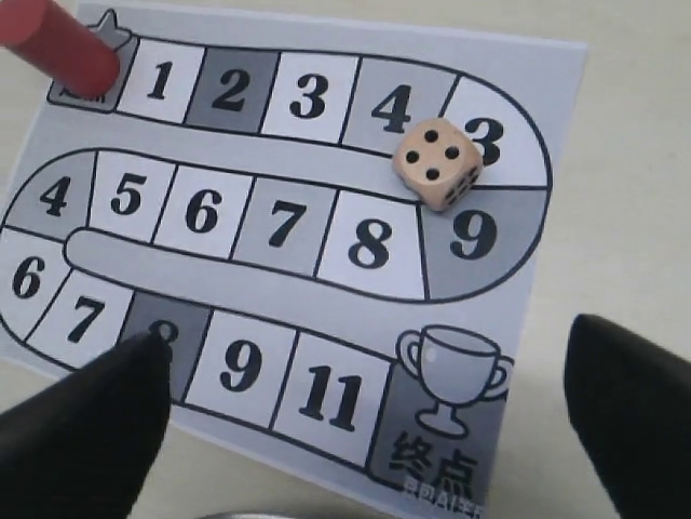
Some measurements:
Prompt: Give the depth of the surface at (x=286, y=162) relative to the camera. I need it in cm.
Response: 26.9 cm

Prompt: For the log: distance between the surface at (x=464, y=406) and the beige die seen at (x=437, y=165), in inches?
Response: 3.9 in

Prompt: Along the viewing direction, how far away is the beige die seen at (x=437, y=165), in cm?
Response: 21.6 cm

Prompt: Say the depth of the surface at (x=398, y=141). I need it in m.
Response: 0.254 m

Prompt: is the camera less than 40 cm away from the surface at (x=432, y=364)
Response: yes

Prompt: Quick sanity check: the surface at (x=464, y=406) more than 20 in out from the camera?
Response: no

